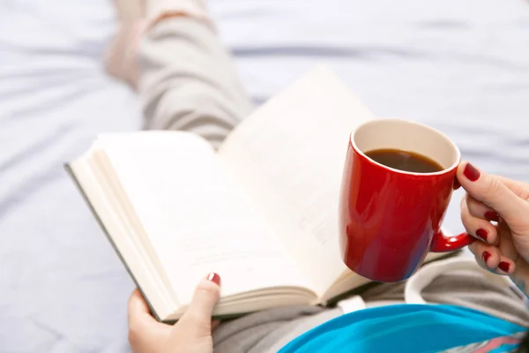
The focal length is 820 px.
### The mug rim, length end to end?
0.084 m

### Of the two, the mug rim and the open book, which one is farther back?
The open book

